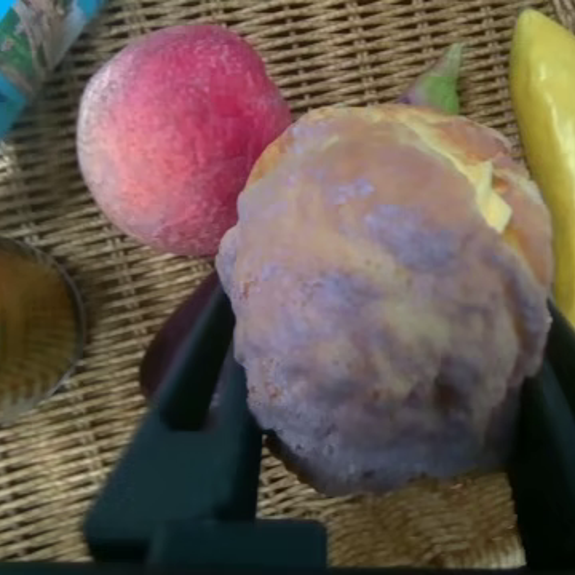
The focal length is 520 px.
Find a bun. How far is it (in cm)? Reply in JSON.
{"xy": [388, 296], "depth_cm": 8.5}
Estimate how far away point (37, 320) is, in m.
0.149
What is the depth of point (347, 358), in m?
0.084
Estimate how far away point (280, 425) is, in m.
0.089
